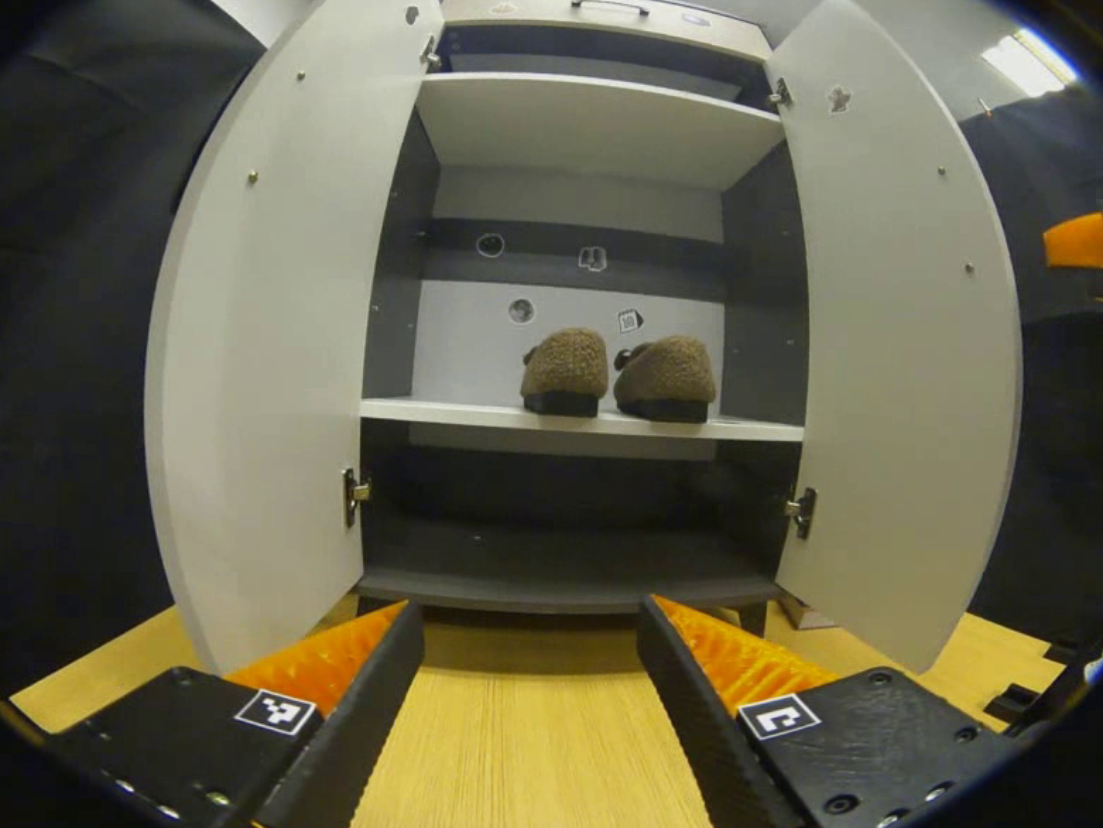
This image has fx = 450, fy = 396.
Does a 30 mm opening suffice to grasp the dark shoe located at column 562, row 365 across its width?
No
